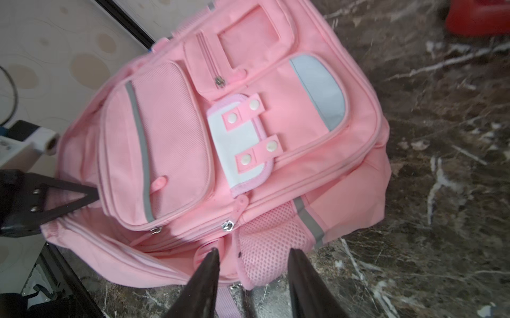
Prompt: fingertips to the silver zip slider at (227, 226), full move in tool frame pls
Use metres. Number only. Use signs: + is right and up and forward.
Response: (-0.029, -0.058, 0.077)

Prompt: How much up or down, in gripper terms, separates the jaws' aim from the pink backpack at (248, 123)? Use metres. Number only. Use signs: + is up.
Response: 0.027

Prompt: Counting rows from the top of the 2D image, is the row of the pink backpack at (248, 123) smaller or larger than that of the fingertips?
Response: smaller

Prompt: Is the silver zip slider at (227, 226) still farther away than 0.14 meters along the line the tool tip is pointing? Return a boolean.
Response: false

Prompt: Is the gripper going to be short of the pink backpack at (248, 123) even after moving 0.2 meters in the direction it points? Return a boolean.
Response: false

